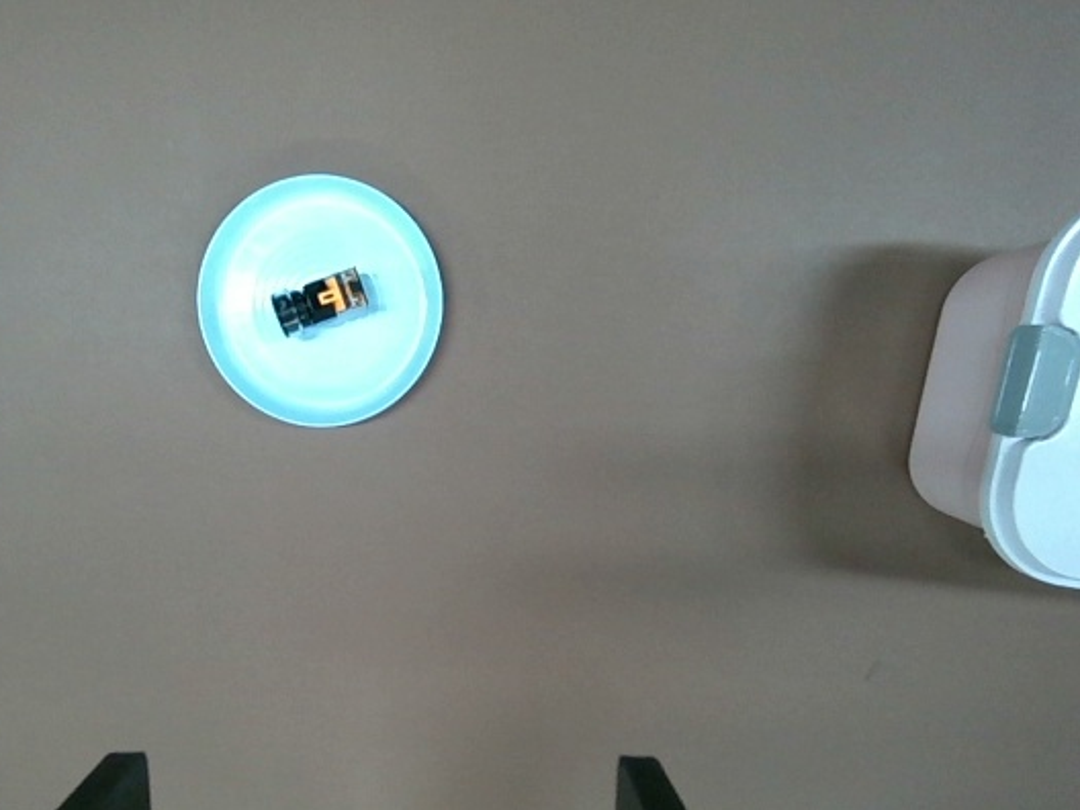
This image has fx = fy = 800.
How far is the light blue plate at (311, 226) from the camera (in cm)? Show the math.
True size ≈ 18.4 cm
Opposite edges: (321, 176), (321, 426)
Apparent size = 426 - 176 = 250 px
Depth = focal length * true size / apparent size = 800 * 18.4 / 250 = 58.9 cm
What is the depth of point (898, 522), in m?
0.631
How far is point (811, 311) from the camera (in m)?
0.603
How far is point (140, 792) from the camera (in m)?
0.147
